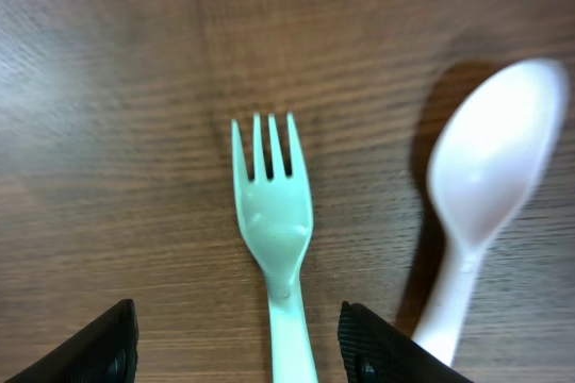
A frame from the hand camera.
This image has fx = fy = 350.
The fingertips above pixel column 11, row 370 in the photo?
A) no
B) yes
B
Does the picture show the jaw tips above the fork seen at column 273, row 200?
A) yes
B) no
B
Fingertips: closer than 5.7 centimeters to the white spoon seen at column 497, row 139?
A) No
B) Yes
A
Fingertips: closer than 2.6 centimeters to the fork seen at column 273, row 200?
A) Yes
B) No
B
